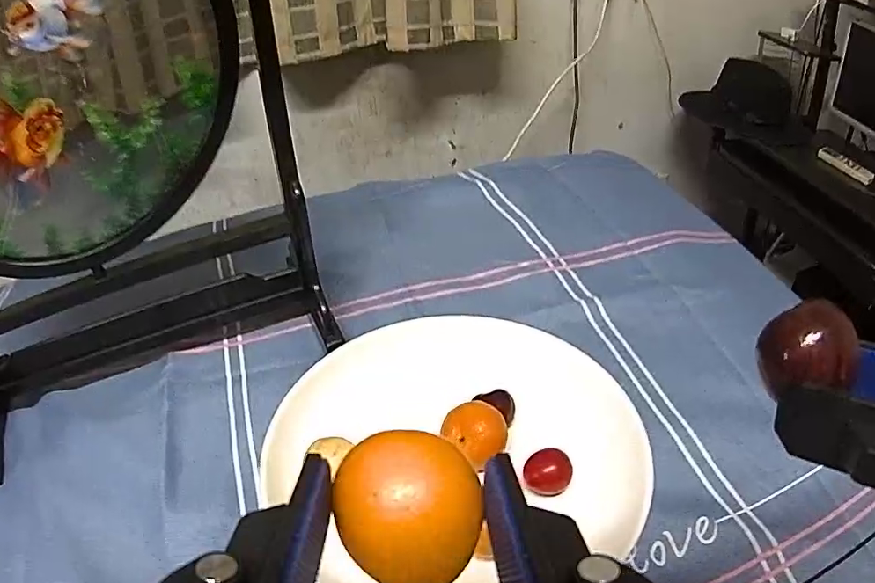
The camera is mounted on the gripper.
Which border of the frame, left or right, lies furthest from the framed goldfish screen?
right
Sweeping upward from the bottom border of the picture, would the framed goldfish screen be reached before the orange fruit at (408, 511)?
no
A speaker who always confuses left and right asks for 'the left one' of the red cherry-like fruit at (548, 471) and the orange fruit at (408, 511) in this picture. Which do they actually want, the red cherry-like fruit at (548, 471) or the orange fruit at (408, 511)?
the red cherry-like fruit
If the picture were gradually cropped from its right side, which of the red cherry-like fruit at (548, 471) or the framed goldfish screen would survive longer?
the framed goldfish screen
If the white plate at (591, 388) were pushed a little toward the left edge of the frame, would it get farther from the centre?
no
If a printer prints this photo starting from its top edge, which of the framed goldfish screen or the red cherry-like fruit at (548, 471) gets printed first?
the framed goldfish screen
